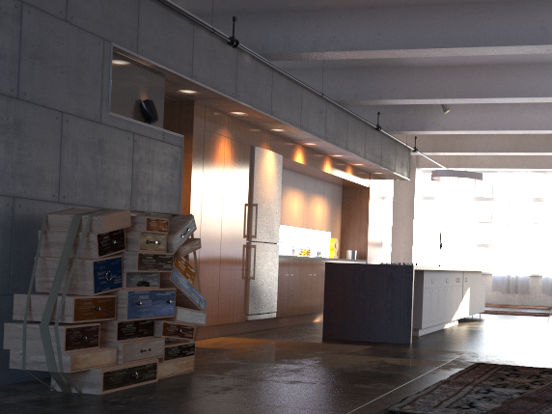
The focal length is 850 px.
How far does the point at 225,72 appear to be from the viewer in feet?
31.0

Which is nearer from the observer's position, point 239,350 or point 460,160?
point 239,350

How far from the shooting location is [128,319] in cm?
636

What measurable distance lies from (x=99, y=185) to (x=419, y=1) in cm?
448

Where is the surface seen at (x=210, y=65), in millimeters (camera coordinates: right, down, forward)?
(-662, -1466, 9149)

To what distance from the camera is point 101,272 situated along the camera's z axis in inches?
242

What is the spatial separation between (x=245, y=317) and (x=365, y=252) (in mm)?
5523

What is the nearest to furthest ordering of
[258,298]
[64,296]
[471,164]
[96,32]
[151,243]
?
[64,296], [151,243], [96,32], [258,298], [471,164]

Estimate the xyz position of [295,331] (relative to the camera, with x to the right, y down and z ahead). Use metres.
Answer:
(0.27, 1.71, 11.71)

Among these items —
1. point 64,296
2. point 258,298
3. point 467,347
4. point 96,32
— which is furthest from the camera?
point 258,298

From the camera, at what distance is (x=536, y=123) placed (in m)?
14.9

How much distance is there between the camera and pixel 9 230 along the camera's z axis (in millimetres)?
6332

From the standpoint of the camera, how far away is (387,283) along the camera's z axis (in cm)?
1039

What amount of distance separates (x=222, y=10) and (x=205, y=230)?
272 centimetres

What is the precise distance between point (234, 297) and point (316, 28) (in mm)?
3453

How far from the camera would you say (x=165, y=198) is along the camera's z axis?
27.3 ft

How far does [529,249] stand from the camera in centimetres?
2288

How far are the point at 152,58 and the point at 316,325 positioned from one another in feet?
19.7

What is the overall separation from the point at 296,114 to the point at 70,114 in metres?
4.82

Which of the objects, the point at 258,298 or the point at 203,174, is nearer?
the point at 203,174

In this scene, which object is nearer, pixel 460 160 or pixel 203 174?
pixel 203 174

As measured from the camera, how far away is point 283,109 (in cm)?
1098

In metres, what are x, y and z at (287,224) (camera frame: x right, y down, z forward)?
(0.18, 0.28, 13.93)
